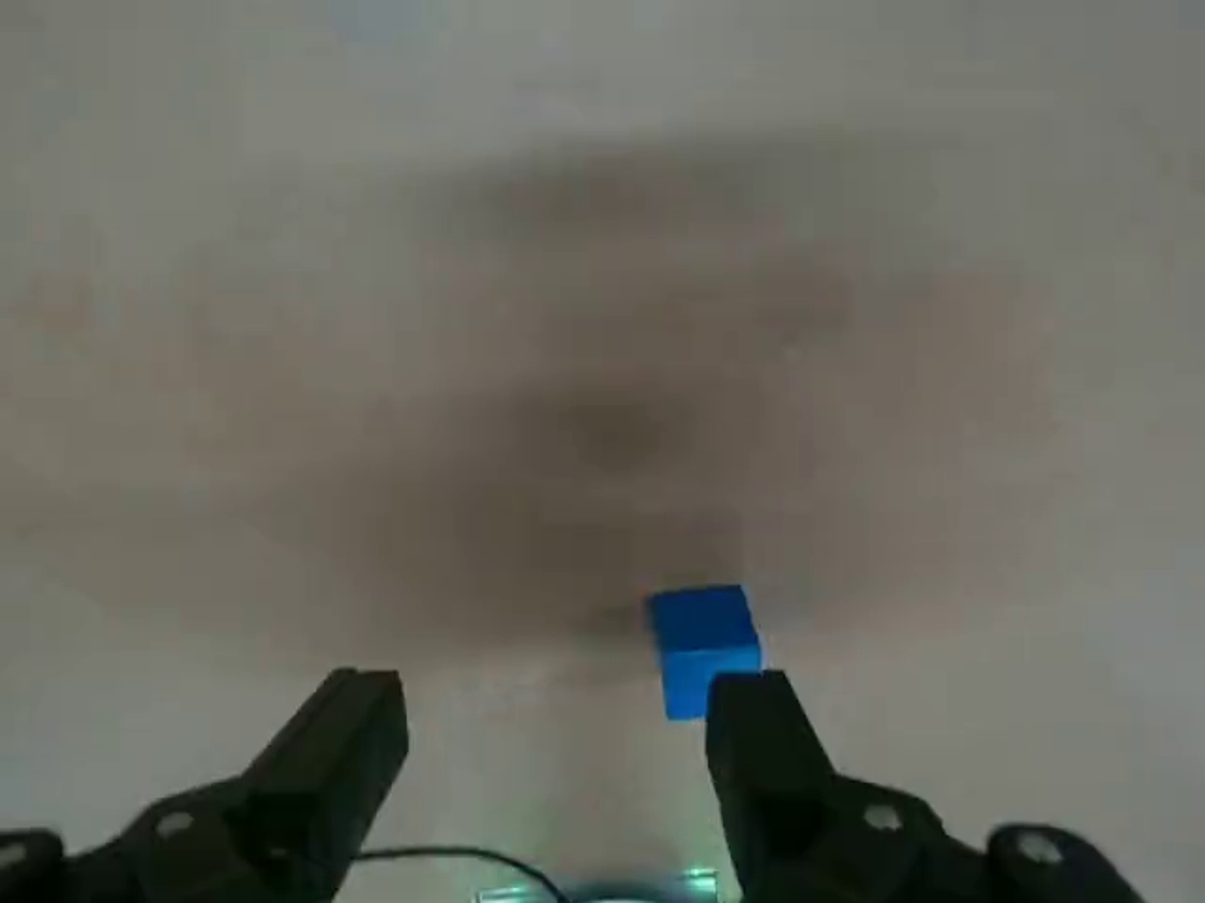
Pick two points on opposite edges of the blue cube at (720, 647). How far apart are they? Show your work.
Real span ≈ 5.0 cm
Edge pixels: (659, 659), (759, 641)
Apparent span = √((759 − 659)² + (659 − 641)²) = 102 px
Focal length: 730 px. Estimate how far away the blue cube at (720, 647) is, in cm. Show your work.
Depth = focal length × real span ÷ apparent span = 730 × 5.0 ÷ 102 = 35.8 cm
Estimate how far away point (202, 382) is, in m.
0.331
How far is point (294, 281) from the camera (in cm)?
31.1
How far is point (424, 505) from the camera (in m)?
0.368
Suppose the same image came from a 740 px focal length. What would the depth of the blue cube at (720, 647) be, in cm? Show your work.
Depth = focal length × real span ÷ apparent span = 740 × 5.0 ÷ 102 = 36.3 cm
